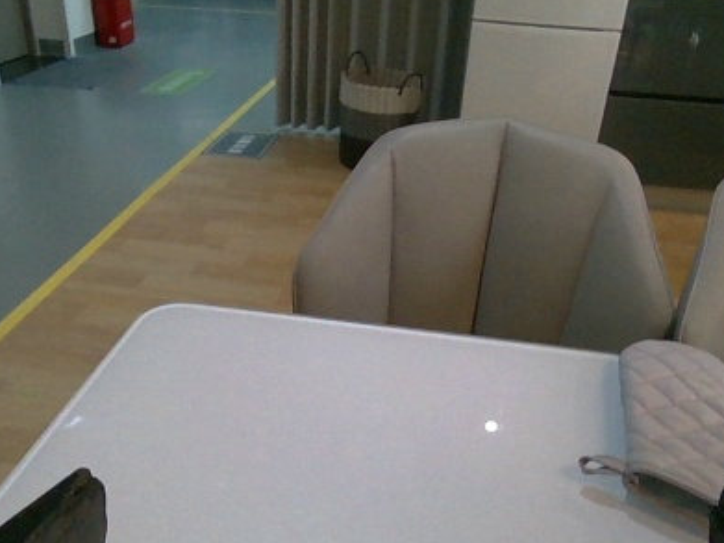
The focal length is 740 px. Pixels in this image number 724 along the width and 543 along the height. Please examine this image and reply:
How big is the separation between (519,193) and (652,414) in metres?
0.327

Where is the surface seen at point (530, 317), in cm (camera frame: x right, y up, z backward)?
(21.1, -5.9, -93.4)

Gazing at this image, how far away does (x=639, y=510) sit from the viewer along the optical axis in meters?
0.584

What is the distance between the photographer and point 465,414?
2.280 ft

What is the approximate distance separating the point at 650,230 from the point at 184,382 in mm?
554

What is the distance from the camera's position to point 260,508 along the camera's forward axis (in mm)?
567

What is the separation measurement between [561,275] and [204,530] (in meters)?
0.547

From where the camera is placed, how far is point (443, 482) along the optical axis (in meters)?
0.605

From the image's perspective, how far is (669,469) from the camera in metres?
0.577

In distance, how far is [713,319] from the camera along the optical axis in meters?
0.858

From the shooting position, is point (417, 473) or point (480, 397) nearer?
point (417, 473)

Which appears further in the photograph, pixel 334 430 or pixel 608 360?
pixel 608 360

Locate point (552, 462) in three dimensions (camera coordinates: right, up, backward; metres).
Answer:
(0.166, -0.166, -0.635)

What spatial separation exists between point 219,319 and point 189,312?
41mm

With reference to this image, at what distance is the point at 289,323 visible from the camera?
2.785 feet

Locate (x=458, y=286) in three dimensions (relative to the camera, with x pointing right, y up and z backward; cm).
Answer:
(12.0, -2.0, -93.8)

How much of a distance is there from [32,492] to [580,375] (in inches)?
21.07

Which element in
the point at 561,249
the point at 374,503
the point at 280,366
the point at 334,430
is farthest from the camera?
the point at 561,249

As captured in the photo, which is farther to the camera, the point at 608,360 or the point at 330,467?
the point at 608,360

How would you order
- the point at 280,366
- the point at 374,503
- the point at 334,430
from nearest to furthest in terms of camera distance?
the point at 374,503, the point at 334,430, the point at 280,366

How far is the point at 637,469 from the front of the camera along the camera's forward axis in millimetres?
580

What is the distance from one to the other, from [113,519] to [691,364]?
0.568 metres

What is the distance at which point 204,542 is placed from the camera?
20.89 inches
